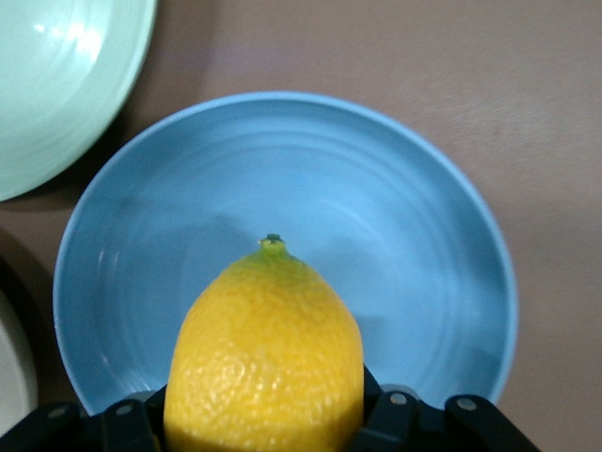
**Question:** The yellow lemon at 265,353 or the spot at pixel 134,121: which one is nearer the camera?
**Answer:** yellow lemon at 265,353

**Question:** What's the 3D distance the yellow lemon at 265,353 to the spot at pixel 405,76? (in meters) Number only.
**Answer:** 0.128

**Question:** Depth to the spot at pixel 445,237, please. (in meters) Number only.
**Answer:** 0.156

